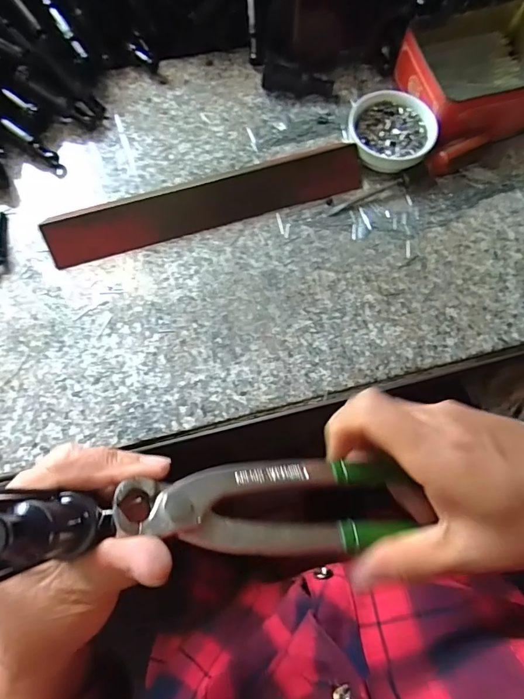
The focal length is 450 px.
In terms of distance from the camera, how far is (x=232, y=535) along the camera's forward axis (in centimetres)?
19.0

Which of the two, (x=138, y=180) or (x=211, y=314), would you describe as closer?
(x=211, y=314)

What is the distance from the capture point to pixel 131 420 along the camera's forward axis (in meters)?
0.321

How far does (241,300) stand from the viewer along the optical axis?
1.157 feet

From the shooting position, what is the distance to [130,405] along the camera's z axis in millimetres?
324

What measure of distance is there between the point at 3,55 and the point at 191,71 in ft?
0.530

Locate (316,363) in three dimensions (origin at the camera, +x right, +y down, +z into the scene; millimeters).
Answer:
(41, 10, 337)

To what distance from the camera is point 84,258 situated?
0.362 metres

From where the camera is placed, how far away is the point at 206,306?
35.0cm

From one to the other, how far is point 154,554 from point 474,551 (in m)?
0.135

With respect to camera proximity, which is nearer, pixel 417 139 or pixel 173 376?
pixel 173 376

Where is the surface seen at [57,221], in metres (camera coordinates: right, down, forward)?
(-0.158, -0.099, 0.347)

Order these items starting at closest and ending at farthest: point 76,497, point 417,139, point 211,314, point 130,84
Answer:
point 76,497
point 211,314
point 417,139
point 130,84

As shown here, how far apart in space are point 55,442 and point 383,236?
11.74 inches

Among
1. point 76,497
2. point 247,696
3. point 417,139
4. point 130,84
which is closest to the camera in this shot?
point 76,497

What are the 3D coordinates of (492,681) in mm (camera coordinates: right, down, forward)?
(100, 144, 195)

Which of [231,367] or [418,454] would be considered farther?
[231,367]

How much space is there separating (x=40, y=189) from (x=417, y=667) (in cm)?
44.2

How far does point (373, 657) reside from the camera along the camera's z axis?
9.96 inches

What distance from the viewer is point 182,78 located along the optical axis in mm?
431

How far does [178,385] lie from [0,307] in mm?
155

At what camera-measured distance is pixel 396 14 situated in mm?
412

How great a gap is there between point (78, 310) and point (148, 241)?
79mm
